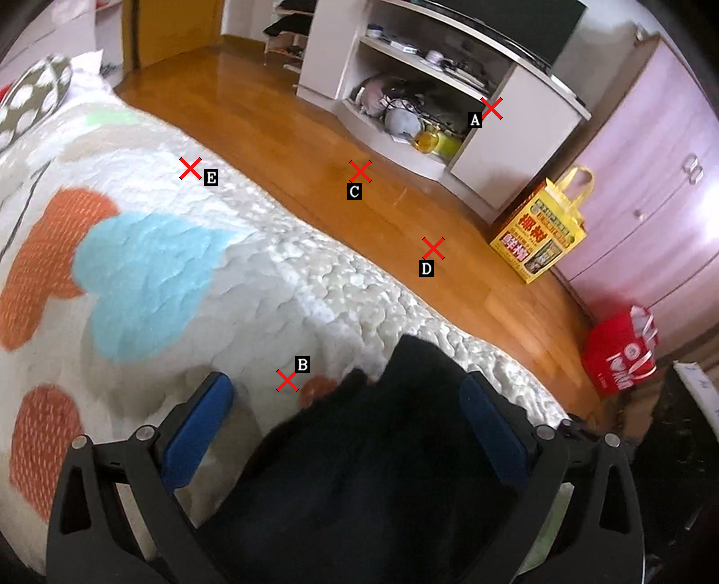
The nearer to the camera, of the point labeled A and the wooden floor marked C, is the point labeled A.
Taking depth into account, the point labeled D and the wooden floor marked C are 41.6 centimeters apart.
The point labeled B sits 12.2 centimeters from the camera.
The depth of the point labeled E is 18.5 centimeters.
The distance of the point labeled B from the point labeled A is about 105.9 centimeters.
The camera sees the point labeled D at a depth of 89.6 centimeters.
